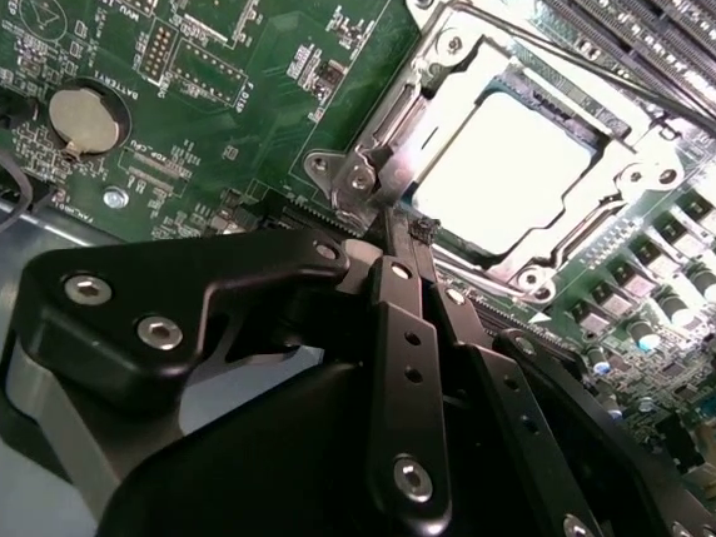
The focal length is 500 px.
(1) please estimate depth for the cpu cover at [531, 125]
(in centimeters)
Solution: 13.8 centimeters
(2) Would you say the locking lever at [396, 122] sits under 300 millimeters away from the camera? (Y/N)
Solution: Y
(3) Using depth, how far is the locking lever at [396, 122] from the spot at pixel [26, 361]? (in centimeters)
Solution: 10.7 centimeters
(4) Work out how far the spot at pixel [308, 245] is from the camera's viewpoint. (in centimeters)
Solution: 10.9 centimeters
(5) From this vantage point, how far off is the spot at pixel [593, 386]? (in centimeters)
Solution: 20.4 centimeters
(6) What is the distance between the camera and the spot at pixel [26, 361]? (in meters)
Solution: 0.069 meters
